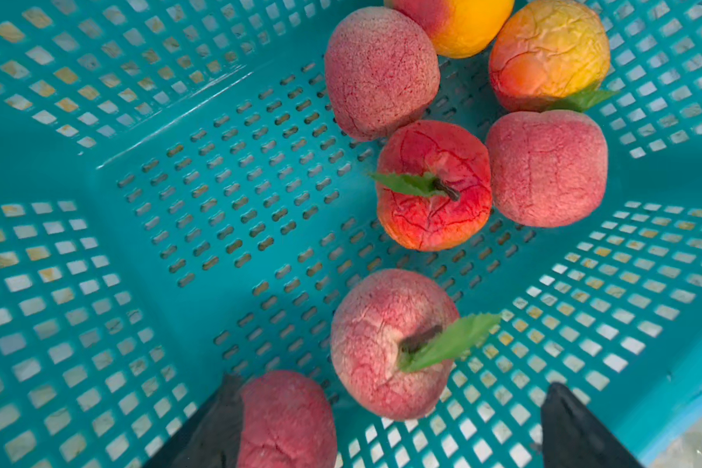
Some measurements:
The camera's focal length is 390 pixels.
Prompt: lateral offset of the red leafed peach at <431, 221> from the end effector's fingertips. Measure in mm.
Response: right by 23 mm

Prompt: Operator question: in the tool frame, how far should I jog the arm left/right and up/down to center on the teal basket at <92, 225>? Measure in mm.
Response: left by 158 mm; down by 27 mm

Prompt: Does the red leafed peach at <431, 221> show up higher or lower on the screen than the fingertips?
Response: higher

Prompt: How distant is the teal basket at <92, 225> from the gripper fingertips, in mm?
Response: 198 mm

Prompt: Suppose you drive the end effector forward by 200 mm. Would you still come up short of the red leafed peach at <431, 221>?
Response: no

